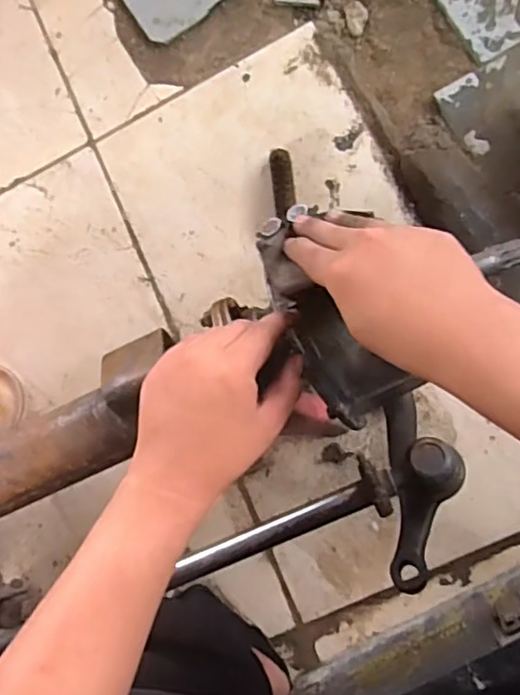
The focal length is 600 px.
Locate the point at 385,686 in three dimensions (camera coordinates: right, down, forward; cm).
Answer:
(13.2, 35.3, 63.4)

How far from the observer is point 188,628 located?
757 mm

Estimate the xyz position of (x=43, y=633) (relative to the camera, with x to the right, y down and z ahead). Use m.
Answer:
(-0.130, 0.172, 0.372)

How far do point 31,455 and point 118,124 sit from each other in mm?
588

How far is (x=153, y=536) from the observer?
38.9 centimetres

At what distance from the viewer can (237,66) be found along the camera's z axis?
2.974 feet

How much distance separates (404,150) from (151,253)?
40.4cm

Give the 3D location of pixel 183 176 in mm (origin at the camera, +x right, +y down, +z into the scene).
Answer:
(-117, -264, 924)

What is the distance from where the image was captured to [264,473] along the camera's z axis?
2.831 ft

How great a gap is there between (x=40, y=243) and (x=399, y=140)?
583 millimetres

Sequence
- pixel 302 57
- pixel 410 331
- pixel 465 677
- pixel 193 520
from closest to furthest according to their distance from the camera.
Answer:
pixel 410 331
pixel 193 520
pixel 465 677
pixel 302 57

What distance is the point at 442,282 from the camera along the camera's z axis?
0.343m

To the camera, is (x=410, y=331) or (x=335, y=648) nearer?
(x=410, y=331)

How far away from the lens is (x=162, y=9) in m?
0.928

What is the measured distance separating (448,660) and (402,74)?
2.464 feet

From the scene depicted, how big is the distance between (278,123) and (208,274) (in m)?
0.249

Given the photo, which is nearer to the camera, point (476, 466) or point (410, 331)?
point (410, 331)

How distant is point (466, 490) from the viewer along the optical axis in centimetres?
80.1

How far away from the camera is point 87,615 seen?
366 mm

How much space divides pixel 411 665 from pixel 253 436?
393 mm

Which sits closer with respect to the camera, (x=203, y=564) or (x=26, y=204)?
(x=203, y=564)

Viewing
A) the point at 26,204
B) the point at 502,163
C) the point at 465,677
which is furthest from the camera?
the point at 26,204

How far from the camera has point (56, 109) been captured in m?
0.965
